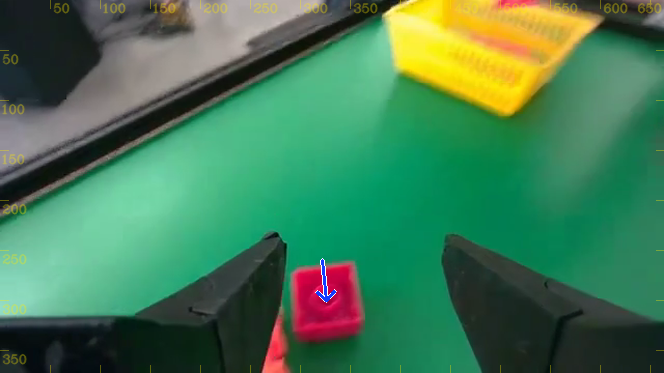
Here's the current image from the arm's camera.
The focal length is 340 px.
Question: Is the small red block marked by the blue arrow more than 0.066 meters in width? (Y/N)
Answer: N.

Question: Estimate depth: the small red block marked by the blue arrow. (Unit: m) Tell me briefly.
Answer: Looks like 0.180 meters.

